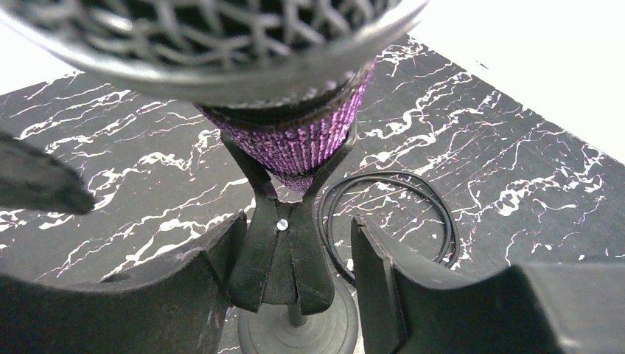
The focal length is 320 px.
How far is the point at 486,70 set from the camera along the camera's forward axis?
21.08 inches

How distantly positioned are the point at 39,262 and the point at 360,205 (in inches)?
13.56

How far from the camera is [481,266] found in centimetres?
33.4

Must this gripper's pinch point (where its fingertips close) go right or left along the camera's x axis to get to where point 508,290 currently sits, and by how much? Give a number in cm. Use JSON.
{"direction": "right", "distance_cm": 3.0}

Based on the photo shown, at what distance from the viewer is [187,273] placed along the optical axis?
0.077 m

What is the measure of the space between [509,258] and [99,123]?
54.4 cm

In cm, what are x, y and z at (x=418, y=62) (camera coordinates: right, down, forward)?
(18.1, -20.3, 54.8)

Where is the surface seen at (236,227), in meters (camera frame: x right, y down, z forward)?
(-0.030, 0.018, 0.124)

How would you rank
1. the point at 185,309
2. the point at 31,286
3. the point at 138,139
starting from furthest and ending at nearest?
the point at 138,139, the point at 185,309, the point at 31,286

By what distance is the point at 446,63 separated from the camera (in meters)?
0.550

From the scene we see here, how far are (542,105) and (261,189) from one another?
1.755 feet

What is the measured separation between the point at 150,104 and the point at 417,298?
503 millimetres

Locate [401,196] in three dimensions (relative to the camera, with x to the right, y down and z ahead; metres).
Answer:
(0.106, 0.020, 0.384)

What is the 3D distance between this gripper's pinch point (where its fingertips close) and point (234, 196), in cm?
24.3

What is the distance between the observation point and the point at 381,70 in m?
0.531

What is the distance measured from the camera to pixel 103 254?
1.084 feet

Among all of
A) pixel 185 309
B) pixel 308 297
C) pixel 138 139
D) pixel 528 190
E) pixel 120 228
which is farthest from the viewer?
pixel 138 139

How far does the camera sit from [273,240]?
0.107m

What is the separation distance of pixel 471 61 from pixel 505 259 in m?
0.364

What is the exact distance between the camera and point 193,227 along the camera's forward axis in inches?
13.87

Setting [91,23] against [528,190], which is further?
[528,190]

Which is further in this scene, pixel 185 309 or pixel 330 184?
pixel 330 184

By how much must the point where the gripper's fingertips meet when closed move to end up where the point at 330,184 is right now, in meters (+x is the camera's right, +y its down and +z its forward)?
(0.029, -0.013, 0.242)

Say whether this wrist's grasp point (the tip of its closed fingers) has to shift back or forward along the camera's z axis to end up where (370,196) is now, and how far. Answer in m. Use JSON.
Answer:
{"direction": "forward", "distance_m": 0.233}

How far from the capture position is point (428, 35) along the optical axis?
59.1 centimetres

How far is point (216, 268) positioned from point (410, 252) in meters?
0.058

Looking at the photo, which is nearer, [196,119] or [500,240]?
[500,240]
